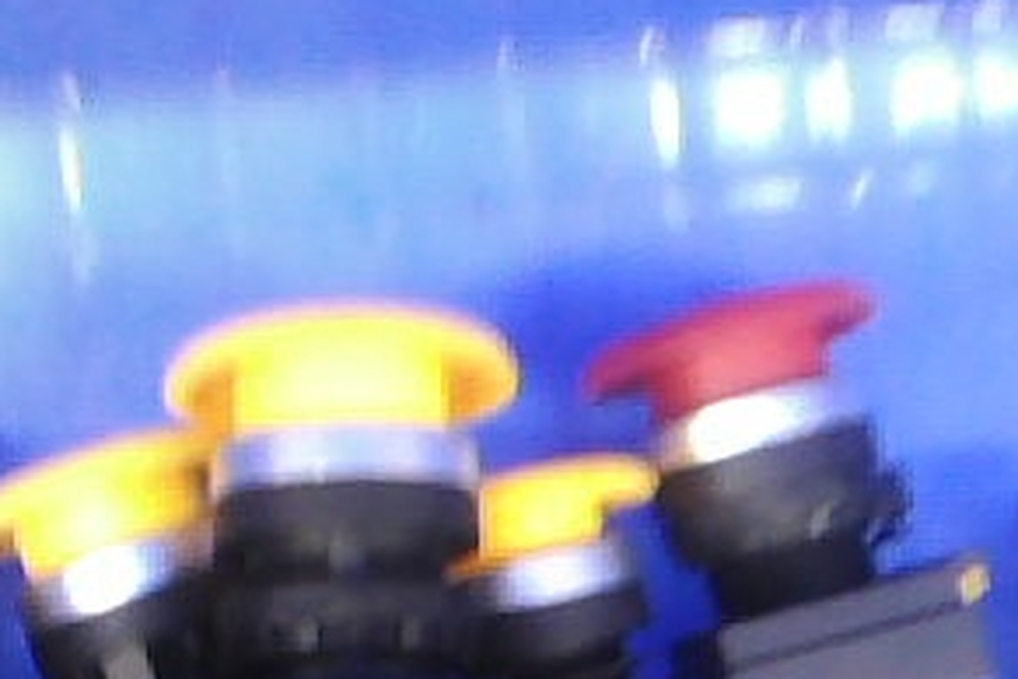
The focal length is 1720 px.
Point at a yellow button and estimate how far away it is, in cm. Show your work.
Pixel: (327, 362)
Edges: (168, 375), (514, 358)
Size in the image = sqrt((514 - 168)**2 + (375 - 358)**2) = 346 px
Physical size ~ 3.7 cm
Distance = focal length * physical size / size in the image = 1720 * 3.7 / 346 = 18.4 cm
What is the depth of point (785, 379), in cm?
20.7
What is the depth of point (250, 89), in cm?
23.8
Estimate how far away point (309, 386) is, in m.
0.178
